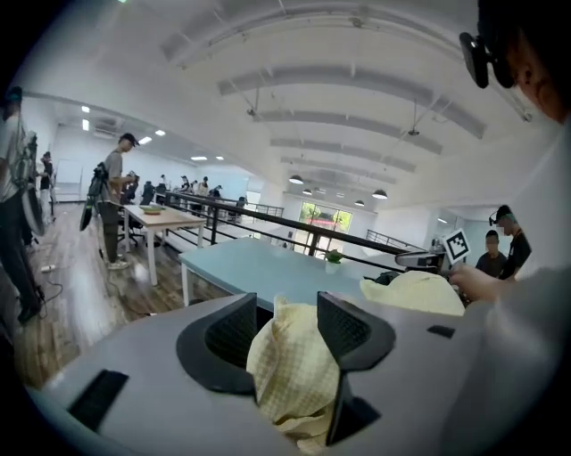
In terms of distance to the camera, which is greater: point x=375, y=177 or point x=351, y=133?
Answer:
point x=375, y=177
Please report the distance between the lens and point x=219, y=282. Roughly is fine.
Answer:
about 2 feet
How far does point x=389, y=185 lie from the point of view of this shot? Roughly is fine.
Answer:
about 17 feet
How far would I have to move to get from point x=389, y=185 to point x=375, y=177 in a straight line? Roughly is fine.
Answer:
about 4 feet
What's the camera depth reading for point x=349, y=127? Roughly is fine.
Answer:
about 10 feet
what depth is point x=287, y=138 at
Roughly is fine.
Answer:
about 15 feet
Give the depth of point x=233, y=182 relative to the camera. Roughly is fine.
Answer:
about 17 feet
